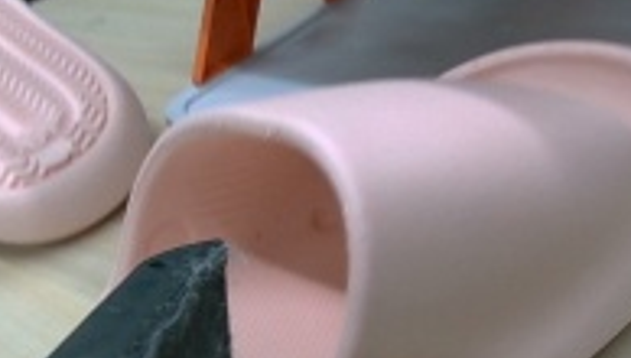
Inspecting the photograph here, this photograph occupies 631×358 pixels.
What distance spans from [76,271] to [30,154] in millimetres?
51

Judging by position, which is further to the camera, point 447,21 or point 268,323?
point 447,21

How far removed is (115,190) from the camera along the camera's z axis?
29.0 centimetres

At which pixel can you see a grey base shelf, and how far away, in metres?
(557, 1), 0.357 metres

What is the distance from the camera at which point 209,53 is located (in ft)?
1.167

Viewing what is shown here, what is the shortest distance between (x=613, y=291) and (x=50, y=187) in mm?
205

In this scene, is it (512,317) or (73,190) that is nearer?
(512,317)

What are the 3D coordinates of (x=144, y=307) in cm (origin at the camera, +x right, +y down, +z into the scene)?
(-1.9, 1.5, 8.3)

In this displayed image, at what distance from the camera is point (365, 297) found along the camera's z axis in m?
0.103

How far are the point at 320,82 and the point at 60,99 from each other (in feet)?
0.363

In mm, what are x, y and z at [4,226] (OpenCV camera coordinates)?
(-113, 18, 273)

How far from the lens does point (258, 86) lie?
344 mm

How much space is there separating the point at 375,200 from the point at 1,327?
19.1 centimetres

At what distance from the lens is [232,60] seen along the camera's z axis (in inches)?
14.45

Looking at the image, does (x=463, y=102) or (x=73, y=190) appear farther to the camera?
(x=73, y=190)

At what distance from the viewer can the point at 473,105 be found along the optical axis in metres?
0.153

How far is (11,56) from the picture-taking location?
1.060 ft

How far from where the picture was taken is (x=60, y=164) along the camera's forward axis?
0.279m
